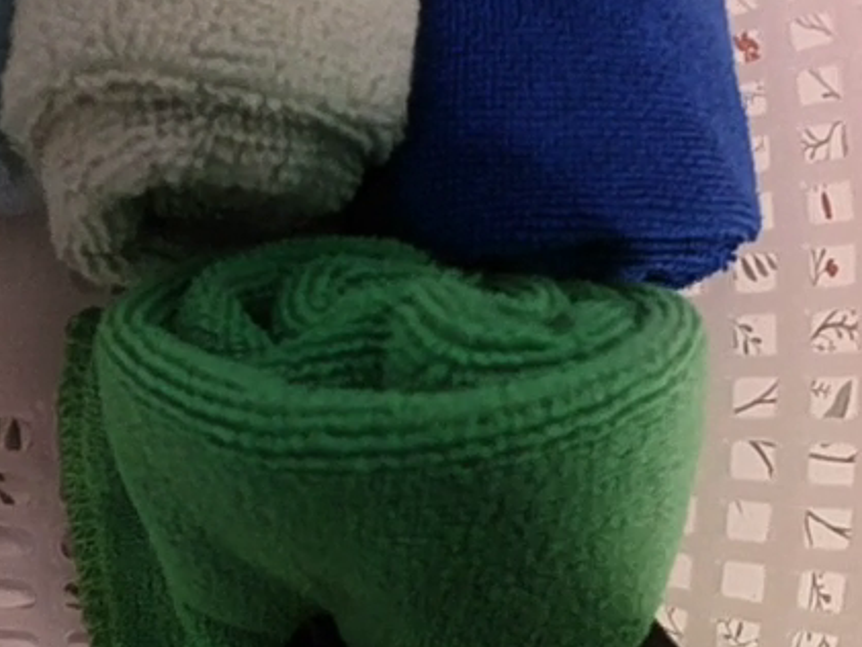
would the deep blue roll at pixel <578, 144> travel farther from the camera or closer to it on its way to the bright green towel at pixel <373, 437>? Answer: closer
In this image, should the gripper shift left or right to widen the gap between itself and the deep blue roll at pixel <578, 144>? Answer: left
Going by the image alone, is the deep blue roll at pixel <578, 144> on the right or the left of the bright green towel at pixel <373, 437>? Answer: right
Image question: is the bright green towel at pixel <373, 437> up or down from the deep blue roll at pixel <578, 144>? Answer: down
